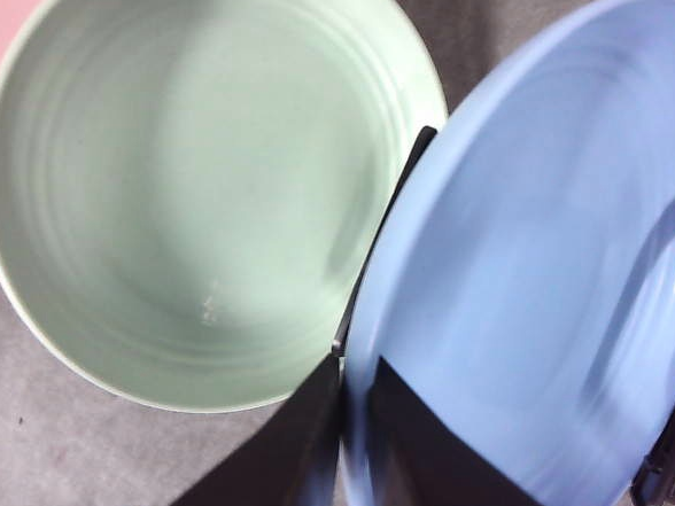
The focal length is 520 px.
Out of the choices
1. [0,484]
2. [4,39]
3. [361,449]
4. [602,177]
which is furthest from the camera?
[0,484]

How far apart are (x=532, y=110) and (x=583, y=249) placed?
70 millimetres

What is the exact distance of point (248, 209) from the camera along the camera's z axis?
0.789 ft

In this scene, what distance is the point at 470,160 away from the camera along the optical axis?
13.0 centimetres

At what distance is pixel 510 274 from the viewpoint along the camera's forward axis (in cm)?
16.4

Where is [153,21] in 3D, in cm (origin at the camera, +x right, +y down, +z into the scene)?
(-6.6, -8.4, 18.8)

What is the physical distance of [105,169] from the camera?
20.5 cm

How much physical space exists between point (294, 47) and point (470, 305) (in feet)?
0.452

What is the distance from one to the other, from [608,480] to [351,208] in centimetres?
16.4

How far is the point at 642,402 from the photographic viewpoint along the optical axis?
225mm

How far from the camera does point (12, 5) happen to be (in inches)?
10.40

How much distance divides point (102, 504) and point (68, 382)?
8.4 centimetres

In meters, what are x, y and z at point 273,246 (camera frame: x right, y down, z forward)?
(-0.031, -0.003, 0.249)

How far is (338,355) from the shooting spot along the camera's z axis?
12.0cm

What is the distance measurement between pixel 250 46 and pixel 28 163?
96mm

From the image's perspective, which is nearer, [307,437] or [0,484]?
[307,437]

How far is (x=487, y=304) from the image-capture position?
16.3cm

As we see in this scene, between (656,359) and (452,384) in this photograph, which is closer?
(452,384)

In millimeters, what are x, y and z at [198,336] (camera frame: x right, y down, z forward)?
(-64, 39, 241)

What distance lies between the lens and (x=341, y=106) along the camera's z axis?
0.240 m

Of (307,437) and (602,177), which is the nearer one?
(307,437)

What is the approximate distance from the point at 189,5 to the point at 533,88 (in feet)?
0.434

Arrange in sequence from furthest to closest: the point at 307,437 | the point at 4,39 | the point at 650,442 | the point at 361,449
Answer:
the point at 4,39, the point at 650,442, the point at 361,449, the point at 307,437
